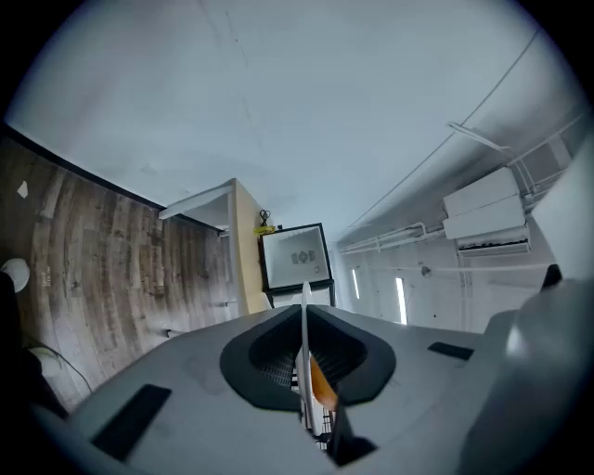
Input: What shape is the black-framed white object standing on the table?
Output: Roughly square
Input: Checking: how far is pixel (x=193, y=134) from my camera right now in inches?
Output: Around 15.4 inches.
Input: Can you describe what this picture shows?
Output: A fisheye view, turned on its side, of a room with a wood-look floor, pale walls, a table with a black-framed white object on it, and a gripper with black jaws in the foreground.
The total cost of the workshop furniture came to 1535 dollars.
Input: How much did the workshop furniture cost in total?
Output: The workshop furniture cost 1535 dollars in total.
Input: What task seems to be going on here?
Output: Unclear; possibly handling a thin white item
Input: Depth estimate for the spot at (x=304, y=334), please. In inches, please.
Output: Around 3.7 inches.
